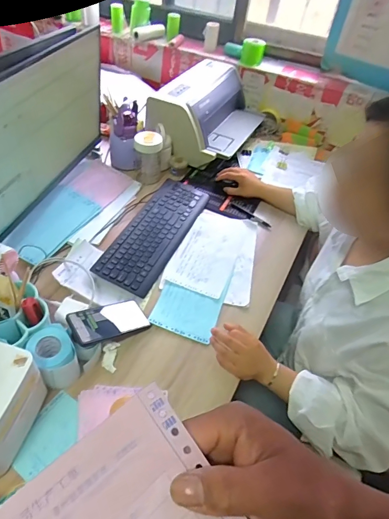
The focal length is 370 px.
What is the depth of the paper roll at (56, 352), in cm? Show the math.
Opposite edges: (39, 329), (70, 385)
Real size ≈ 11.8 cm
Size in the image = sqrt((70 - 39)^2 + (385 - 329)^2) = 64 px
Depth = focal length * real size / size in the image = 370 * 11.8 / 64 = 68.2 cm
